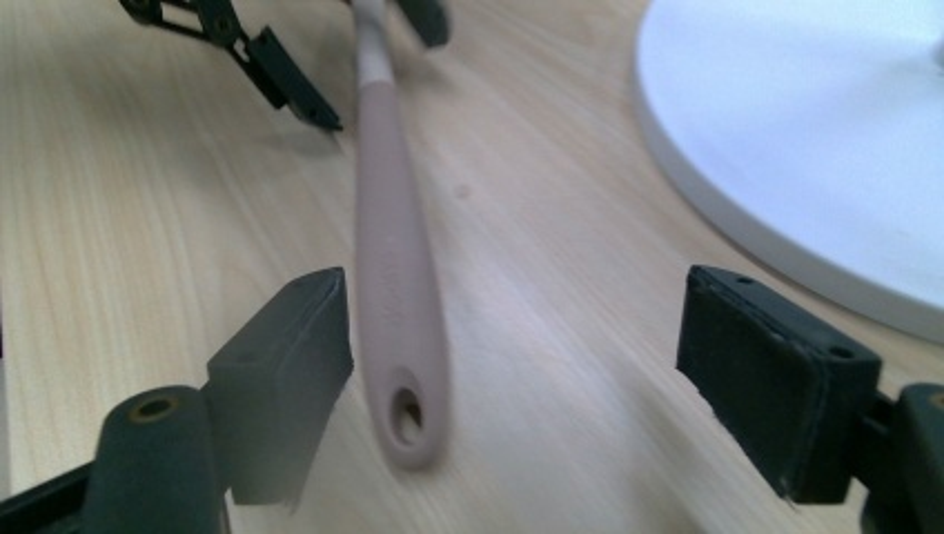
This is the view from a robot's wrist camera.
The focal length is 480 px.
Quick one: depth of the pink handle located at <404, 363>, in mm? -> 118 millimeters
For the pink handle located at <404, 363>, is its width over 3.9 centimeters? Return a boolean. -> false
